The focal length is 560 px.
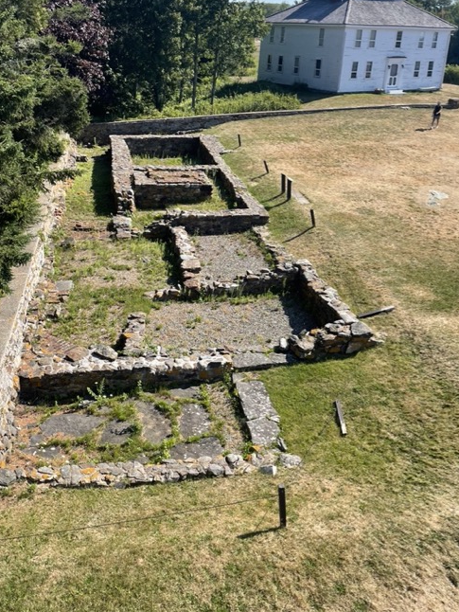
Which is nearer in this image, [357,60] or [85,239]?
[85,239]

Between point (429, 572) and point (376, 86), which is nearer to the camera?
point (429, 572)

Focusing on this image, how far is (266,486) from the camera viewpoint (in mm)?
7823

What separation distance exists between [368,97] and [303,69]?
20.7 ft

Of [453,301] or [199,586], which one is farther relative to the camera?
[453,301]

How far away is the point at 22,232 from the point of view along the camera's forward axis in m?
11.9

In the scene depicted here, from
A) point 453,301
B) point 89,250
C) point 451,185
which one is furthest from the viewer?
point 451,185

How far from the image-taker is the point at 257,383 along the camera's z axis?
33.2 ft

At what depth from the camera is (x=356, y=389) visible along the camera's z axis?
32.8ft

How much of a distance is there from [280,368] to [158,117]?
2503 centimetres

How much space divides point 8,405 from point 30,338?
2.20 metres

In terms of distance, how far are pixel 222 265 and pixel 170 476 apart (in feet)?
26.5

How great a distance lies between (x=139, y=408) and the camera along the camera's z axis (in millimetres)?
9635

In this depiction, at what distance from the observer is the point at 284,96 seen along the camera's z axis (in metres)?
36.5

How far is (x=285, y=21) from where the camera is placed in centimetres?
4224

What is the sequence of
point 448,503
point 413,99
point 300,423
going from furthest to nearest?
point 413,99 → point 300,423 → point 448,503

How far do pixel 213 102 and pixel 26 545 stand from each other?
1410 inches

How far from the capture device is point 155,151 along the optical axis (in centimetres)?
2572

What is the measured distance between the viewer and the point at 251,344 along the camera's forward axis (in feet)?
38.2

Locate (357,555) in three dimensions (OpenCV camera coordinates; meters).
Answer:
(1.50, 2.93, 6.63)

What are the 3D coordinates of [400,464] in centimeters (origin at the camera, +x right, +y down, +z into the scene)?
(251, 232, 826)

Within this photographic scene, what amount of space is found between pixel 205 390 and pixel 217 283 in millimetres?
3907

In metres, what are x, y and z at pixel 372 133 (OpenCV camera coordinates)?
(7.47, -9.04, 29.24)
